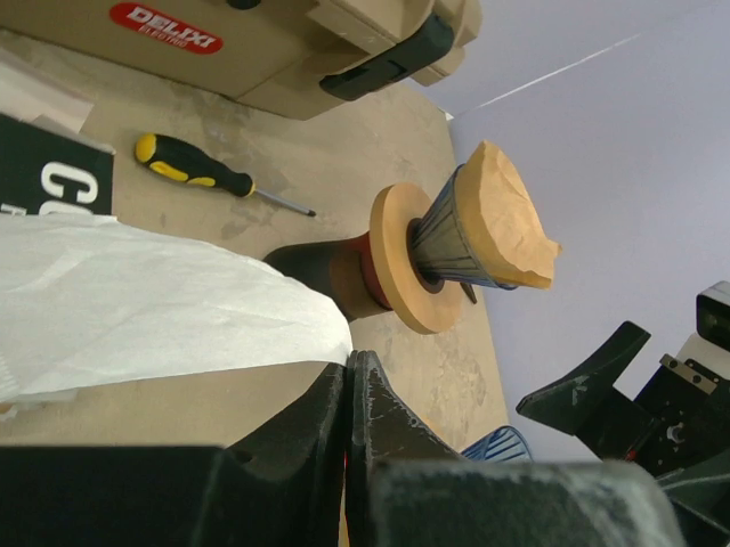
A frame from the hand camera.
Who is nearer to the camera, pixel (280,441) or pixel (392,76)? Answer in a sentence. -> The nearer to the camera, of pixel (280,441) and pixel (392,76), is pixel (280,441).
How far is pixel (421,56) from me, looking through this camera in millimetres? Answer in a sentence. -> The camera sees pixel (421,56) at a depth of 378mm.
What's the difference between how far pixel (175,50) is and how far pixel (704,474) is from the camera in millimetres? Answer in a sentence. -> Relative to pixel (704,474), pixel (175,50) is further back by 81mm.
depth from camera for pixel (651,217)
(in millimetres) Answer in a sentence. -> The estimated depth of pixel (651,217) from the camera is 779mm.
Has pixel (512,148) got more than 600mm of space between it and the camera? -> Yes
